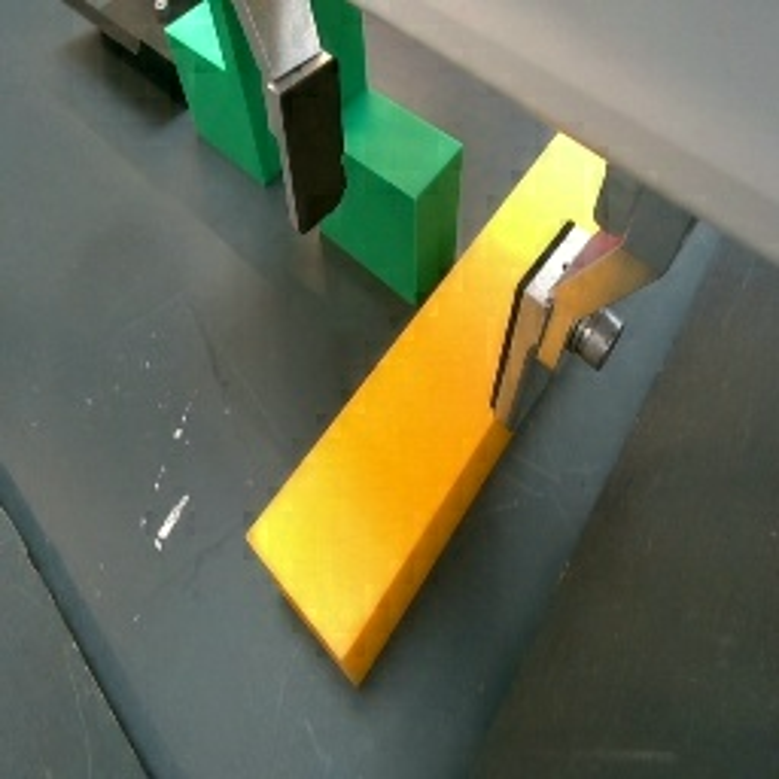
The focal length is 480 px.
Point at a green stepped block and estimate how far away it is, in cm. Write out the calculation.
Location: (397, 217)
Edge pixels: (349, 189), (453, 209)
Apparent size = √((453 − 349)² + (209 − 189)²) = 106 px
Physical size ≈ 4.3 cm
Depth = focal length × physical size / apparent size = 480 × 4.3 / 106 = 19.5 cm
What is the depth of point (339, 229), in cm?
21.9
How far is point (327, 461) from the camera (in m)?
0.139
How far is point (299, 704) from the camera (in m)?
0.145
